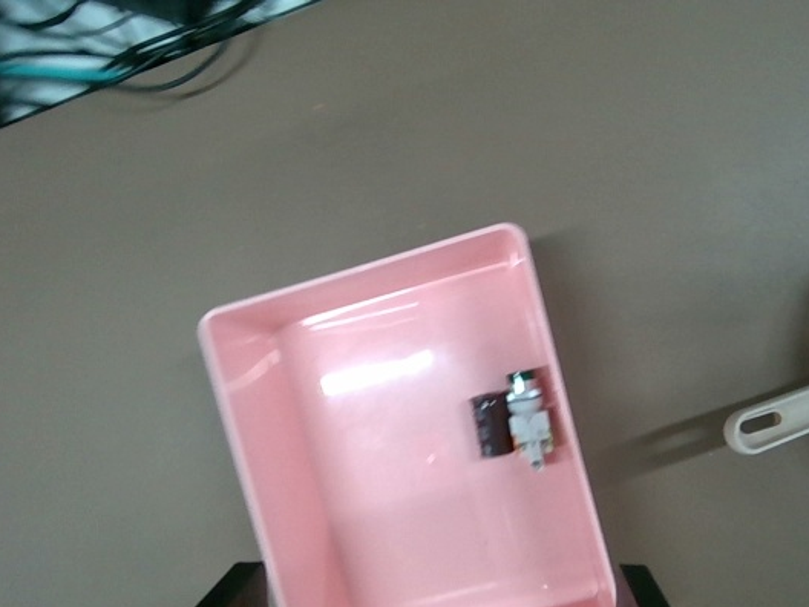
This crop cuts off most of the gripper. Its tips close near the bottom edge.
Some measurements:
approach-axis distance from the jaw tips to the pink bin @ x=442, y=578 (mm)	344
fingertip-to-pink bin lateral offset (mm)	left by 23
